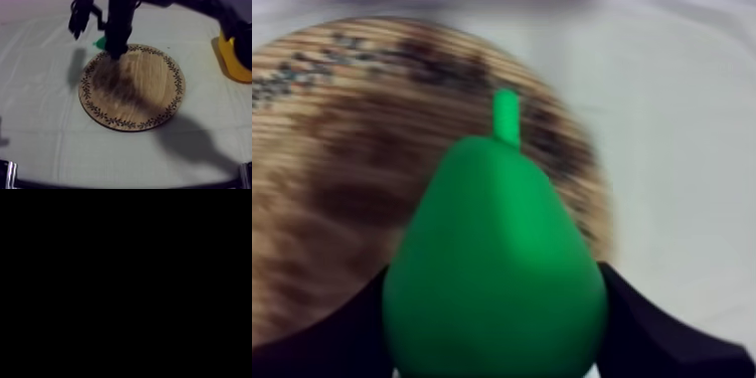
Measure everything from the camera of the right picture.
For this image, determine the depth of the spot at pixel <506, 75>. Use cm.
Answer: ~20.4 cm
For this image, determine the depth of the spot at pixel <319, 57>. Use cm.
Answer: ~17.8 cm
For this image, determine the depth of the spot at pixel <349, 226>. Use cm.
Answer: ~20.8 cm
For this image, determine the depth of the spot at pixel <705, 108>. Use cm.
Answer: ~24.9 cm
